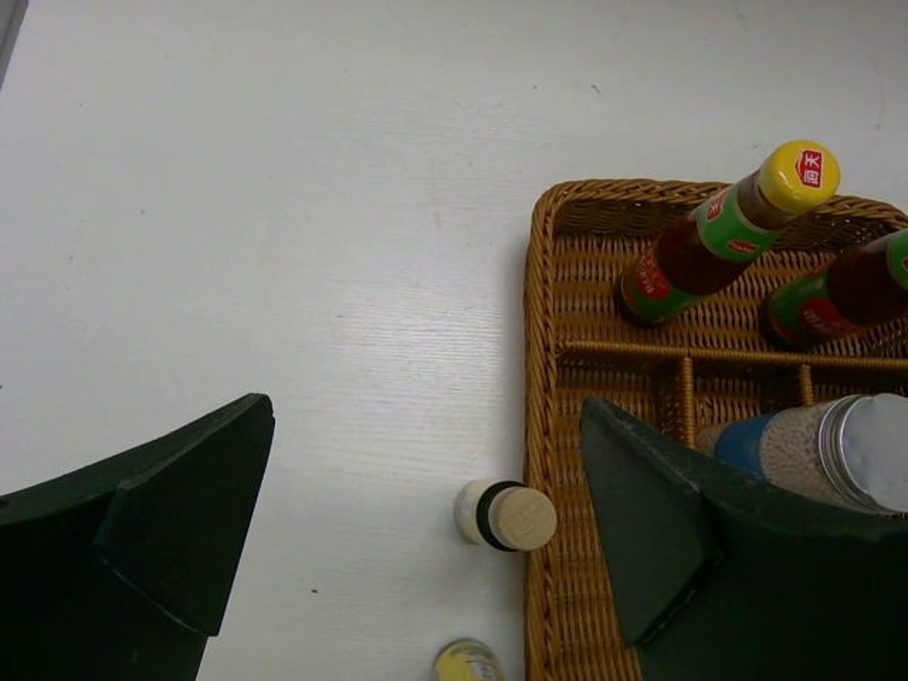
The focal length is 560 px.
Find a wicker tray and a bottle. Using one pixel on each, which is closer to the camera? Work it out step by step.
Wicker tray: pixel (698, 372), depth: about 40.8 cm
Bottle: pixel (704, 251), depth: about 31.5 cm
Depths: 31.5 < 40.8
Answer: bottle
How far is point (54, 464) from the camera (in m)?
0.388
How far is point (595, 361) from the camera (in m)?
0.401
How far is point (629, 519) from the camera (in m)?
0.110
